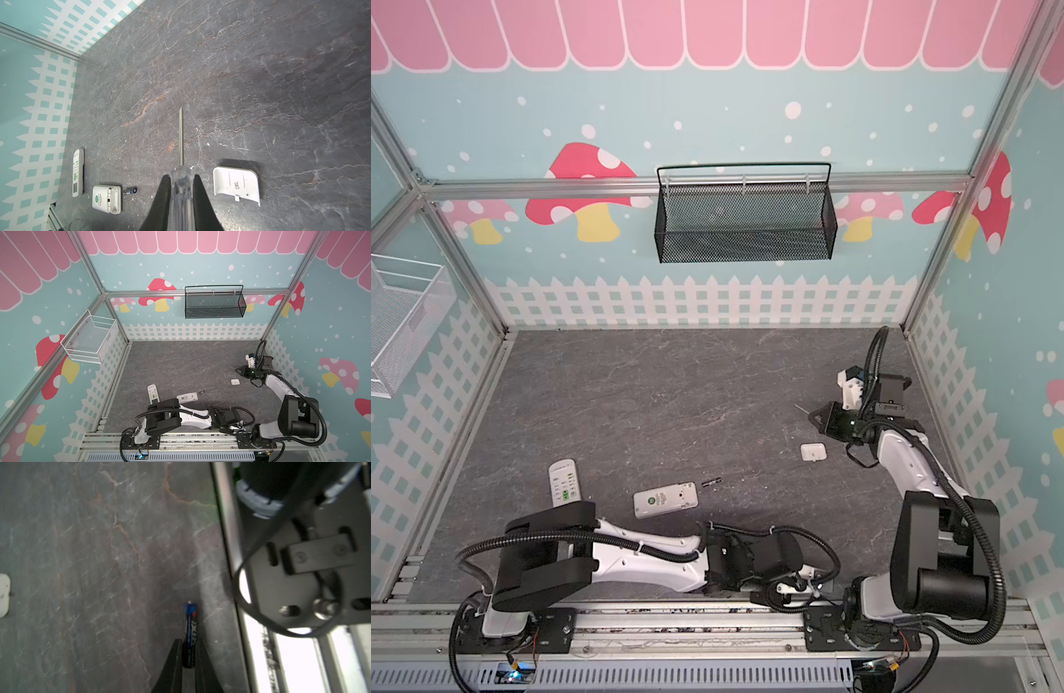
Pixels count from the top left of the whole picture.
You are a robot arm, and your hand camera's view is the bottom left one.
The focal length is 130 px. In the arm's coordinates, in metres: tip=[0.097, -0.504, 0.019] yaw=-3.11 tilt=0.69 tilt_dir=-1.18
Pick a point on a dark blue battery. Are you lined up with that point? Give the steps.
Dark blue battery: pixel (189, 620)
Spot straight below the gripper: (187, 646)
Error right in the picture ≈ 0.002 m
Error up in the picture ≈ 0.018 m
Picture right, in the arm's axes = (cos(yaw), sin(yaw)) = (cos(-3.11), sin(-3.11)) = (-1.000, -0.032)
Picture up, in the arm's axes = (-sin(yaw), cos(yaw)) = (0.032, -1.000)
Move = error right × picture right + error up × picture up = 0.002 × (-1.000, -0.032) + 0.018 × (0.032, -1.000) = (-0.001, -0.018) m
New position = tip + move = (0.097, -0.504) + (-0.001, -0.018) = (0.096, -0.522) m
Distance to move = √((-0.001)² + (-0.018)²) = 0.018 m
Lined up (within 0.02 m)? 0.018 < 0.02, so yes
